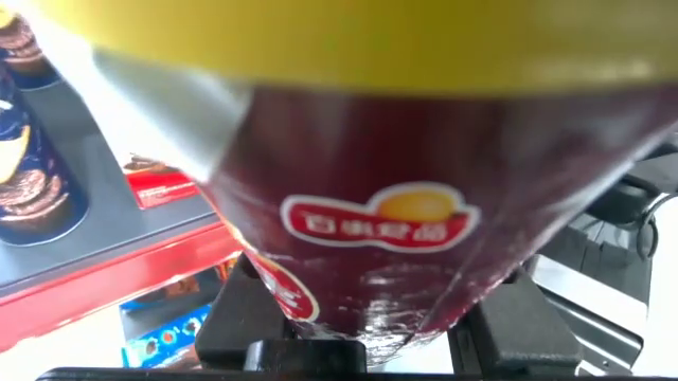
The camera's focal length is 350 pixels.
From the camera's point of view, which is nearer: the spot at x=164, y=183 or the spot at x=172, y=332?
The spot at x=164, y=183.
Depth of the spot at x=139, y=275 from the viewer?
10.7 inches.
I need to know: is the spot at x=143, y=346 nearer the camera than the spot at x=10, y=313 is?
No.
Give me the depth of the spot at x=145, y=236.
10.8 inches.
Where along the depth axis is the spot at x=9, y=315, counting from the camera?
9.2 inches.
